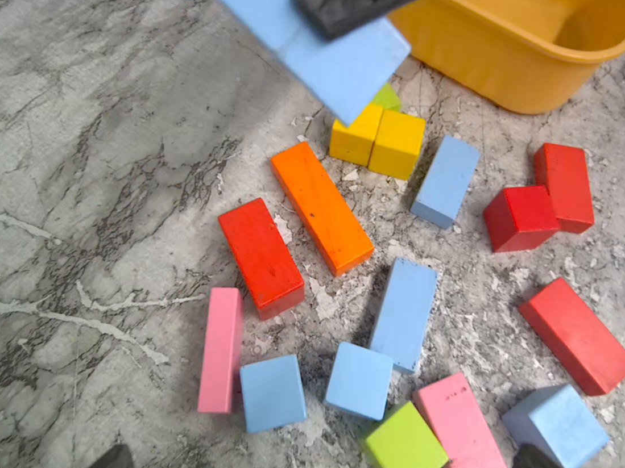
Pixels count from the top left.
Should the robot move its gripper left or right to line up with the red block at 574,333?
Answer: Right
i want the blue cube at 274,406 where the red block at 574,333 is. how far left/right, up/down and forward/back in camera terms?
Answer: Right 167 mm / up 25 mm / forward 36 mm
